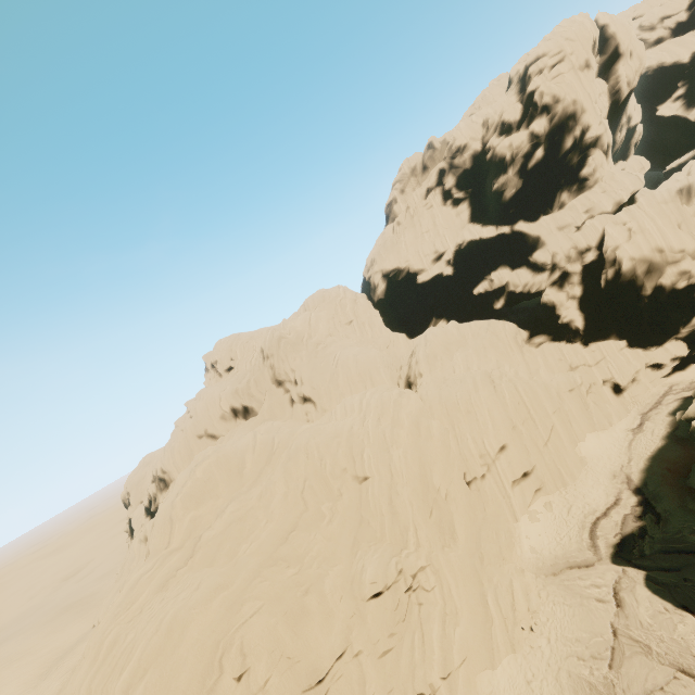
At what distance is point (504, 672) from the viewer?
1750 cm

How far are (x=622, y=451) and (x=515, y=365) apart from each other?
12.1m

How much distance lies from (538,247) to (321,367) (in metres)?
28.7

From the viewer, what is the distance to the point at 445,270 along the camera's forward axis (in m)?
48.8

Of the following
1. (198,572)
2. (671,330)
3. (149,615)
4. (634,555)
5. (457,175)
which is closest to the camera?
(149,615)

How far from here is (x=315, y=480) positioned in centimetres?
2536

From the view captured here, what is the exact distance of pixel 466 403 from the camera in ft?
98.6

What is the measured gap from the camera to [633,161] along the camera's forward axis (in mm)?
47000

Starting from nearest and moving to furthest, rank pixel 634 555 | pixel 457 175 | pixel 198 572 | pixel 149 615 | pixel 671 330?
pixel 149 615
pixel 198 572
pixel 634 555
pixel 671 330
pixel 457 175

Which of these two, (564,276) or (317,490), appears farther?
(564,276)

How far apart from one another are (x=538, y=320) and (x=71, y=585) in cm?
10083

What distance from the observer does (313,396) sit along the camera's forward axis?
127 feet

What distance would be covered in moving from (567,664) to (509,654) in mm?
2694

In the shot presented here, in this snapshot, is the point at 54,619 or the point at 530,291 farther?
the point at 54,619

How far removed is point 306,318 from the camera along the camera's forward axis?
51906 millimetres

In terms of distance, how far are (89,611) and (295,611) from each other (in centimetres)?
4944

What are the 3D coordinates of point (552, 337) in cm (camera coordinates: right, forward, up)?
(2303, 3909, 116)

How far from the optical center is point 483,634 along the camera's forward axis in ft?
62.0

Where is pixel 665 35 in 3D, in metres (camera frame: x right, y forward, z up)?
(45.07, 49.31, 44.30)

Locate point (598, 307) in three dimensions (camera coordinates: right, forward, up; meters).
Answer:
(26.43, 36.53, 4.17)

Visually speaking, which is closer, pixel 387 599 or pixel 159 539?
pixel 387 599

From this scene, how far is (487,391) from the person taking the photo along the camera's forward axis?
30.0 m

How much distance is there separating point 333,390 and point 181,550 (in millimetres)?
20439
